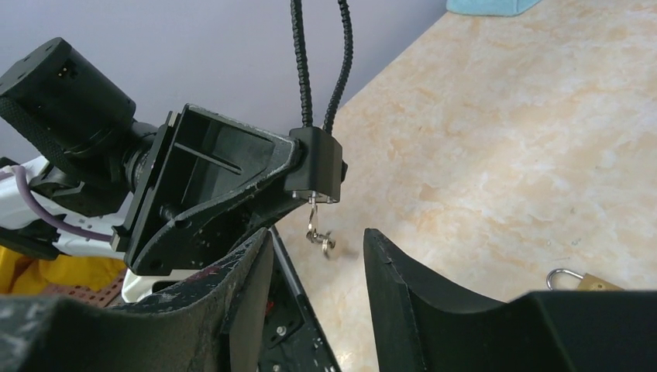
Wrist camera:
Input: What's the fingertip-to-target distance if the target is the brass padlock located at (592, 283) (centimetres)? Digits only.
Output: 32.6
